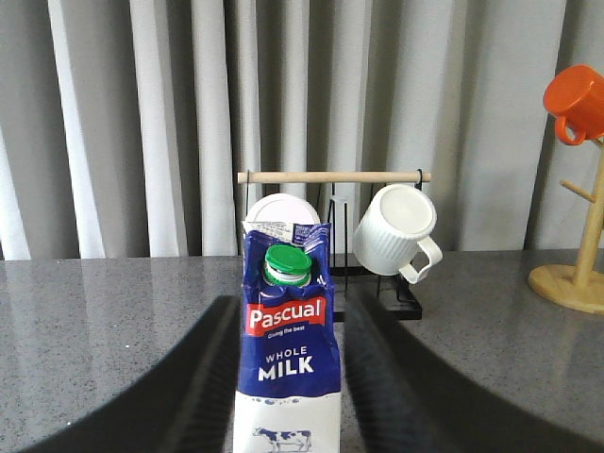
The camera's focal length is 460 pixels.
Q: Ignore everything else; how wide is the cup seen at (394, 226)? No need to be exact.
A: 4 inches
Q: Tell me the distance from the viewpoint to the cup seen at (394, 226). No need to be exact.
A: 21 inches
